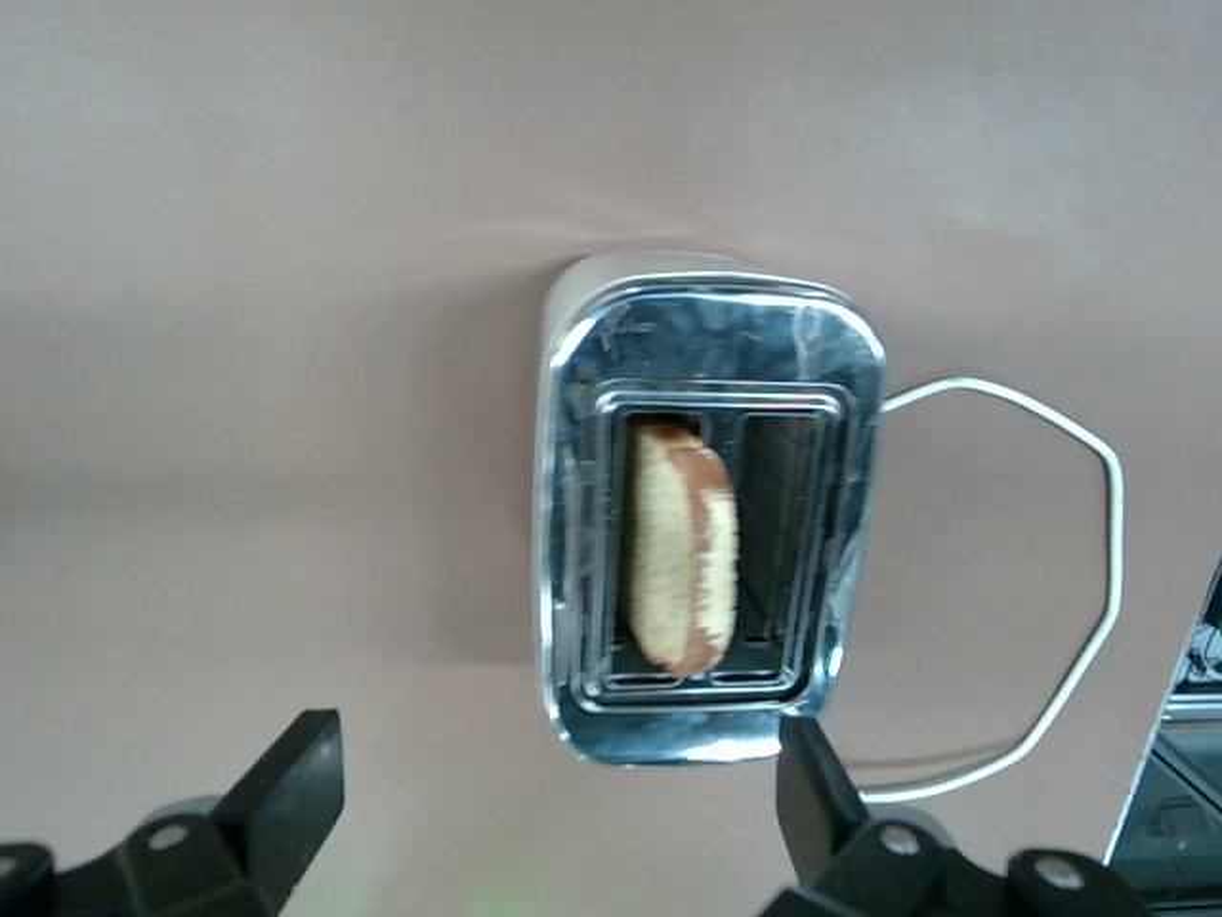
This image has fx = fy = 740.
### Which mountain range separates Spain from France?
The Pyrenees separate Spain from France.

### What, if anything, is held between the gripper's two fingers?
Nothing is held between the fingers, which are wide open.

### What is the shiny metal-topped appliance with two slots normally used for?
Toasting slices of bread

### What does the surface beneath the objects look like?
It is a plain, smooth, pinkish-beige surface.

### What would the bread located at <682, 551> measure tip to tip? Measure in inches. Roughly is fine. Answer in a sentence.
It's 4 inches long.

